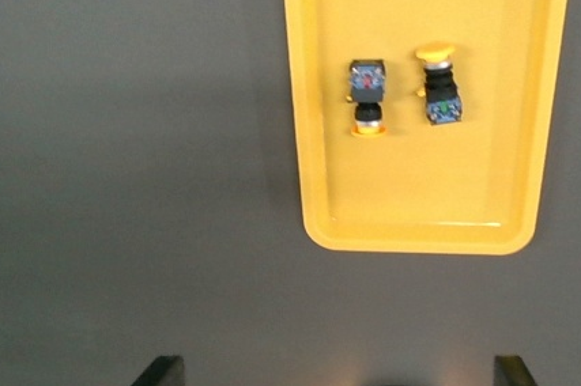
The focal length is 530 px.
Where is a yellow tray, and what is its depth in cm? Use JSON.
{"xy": [446, 188], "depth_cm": 61.5}
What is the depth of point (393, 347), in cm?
73.0
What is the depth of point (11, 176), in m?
0.66
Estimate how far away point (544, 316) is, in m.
0.69
